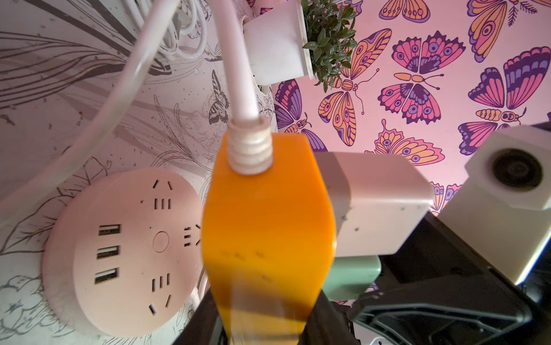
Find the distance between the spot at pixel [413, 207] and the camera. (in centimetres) About 7.1cm from the camera.
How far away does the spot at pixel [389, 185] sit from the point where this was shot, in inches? The camera is 2.8in from the spot at pixel [389, 185].
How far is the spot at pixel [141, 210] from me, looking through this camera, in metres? Around 0.135m.
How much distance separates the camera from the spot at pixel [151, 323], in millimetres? I'd say 130mm.
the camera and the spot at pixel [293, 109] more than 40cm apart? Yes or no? Yes
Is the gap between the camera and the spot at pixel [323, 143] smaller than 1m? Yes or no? Yes
